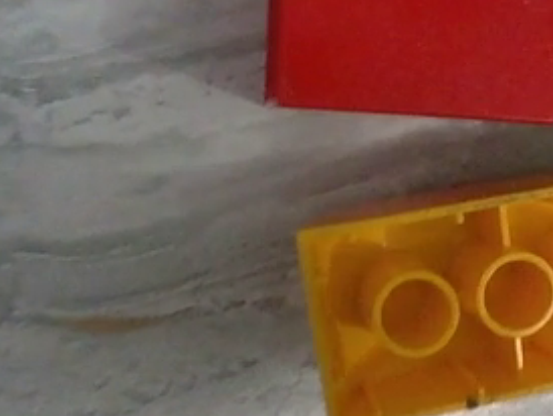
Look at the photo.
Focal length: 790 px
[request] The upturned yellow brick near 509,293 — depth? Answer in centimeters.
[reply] Relative to the camera, the upturned yellow brick near 509,293 sits at a depth of 12.0 cm.
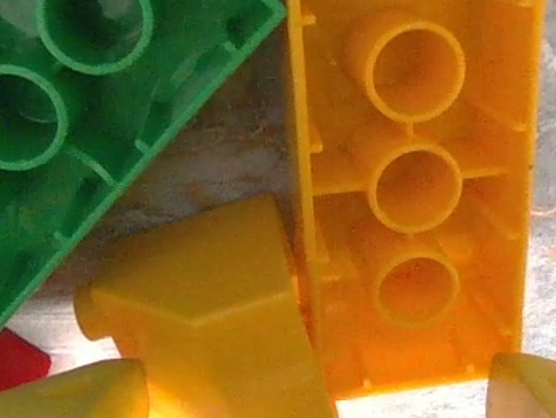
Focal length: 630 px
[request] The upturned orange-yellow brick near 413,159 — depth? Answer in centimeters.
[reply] Relative to the camera, the upturned orange-yellow brick near 413,159 sits at a depth of 9.2 cm.
